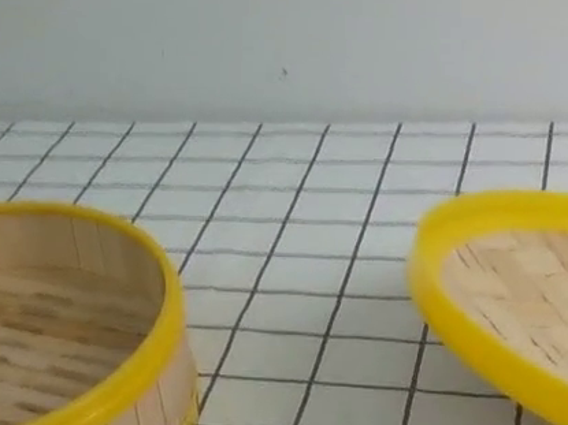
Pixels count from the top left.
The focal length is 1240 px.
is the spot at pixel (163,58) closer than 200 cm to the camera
yes
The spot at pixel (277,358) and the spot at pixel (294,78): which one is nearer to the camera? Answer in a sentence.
Comparing the spot at pixel (277,358) and the spot at pixel (294,78), the smaller distance from the camera belongs to the spot at pixel (277,358).
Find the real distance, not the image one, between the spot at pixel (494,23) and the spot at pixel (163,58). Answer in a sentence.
Between the spot at pixel (494,23) and the spot at pixel (163,58), the distance is 23.1 cm.
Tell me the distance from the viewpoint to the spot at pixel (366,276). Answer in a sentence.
The spot at pixel (366,276) appears at a camera distance of 69.5 cm.
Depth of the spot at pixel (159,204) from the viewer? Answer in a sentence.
The z-distance from the camera to the spot at pixel (159,204) is 80.0 cm.
